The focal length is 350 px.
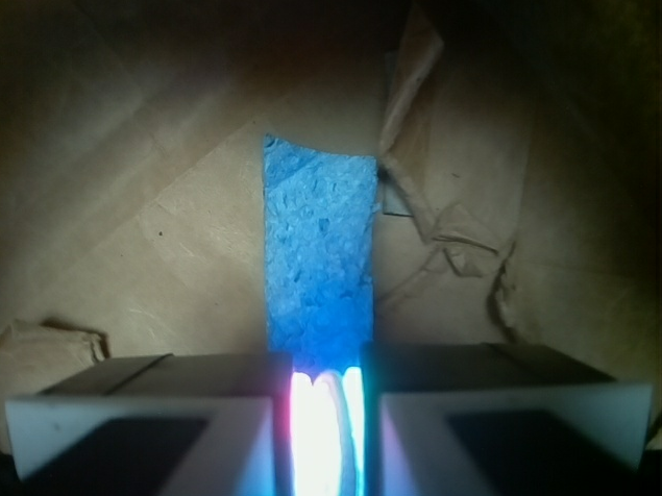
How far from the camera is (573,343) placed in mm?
98

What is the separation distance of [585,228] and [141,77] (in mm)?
131

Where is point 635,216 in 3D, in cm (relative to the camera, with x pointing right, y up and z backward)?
(8.9, 0.9, -9.6)

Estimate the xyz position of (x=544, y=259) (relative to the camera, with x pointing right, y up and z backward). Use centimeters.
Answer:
(6.1, -0.3, -9.7)

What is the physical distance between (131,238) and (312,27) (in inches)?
3.10

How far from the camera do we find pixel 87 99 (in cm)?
8.5

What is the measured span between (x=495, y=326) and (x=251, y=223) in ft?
0.247

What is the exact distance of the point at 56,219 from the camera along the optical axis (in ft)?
0.303

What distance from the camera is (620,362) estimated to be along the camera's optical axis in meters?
0.098

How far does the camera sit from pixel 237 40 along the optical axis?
9.1 cm

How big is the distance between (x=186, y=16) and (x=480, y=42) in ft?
0.263

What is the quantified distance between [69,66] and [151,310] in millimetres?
69

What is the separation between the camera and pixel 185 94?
3.64 inches

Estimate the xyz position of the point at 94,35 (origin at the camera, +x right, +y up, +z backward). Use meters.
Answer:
(-0.060, 0.054, -0.079)

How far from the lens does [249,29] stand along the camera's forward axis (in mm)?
91

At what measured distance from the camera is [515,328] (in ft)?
0.322

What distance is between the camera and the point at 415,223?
0.098 meters

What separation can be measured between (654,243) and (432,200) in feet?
0.227
